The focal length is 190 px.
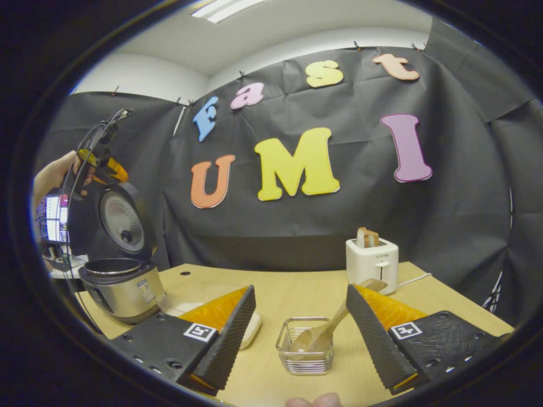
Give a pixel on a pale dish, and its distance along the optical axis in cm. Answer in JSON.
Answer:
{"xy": [252, 330], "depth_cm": 29.4}

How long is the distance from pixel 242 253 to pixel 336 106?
88.2 cm

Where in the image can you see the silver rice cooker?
(119, 289)

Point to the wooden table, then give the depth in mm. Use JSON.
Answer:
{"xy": [287, 283], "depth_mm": 633}

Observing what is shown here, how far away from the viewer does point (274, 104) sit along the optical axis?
851 millimetres

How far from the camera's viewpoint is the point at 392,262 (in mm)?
385

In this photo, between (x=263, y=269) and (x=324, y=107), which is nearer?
(x=324, y=107)

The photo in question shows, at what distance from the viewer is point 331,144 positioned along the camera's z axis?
0.674m

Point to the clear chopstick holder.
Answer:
(304, 358)

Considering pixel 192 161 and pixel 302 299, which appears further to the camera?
pixel 192 161

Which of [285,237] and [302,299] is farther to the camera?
[285,237]

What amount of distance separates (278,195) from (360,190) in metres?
0.339

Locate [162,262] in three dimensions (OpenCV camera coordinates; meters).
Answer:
(-0.800, 0.442, 1.103)

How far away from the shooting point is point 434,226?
0.473m

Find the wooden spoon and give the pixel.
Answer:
[327,328]

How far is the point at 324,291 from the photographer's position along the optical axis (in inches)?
19.95

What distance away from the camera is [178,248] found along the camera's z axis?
1.105m

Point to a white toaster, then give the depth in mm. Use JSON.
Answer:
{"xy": [372, 261], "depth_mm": 395}

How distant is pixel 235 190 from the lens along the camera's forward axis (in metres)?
0.910

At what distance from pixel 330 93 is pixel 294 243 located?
0.787 metres

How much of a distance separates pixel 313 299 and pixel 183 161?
1207 mm

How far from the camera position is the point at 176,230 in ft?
3.659

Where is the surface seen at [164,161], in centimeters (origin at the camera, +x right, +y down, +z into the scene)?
(-81.7, -37.0, 120.7)
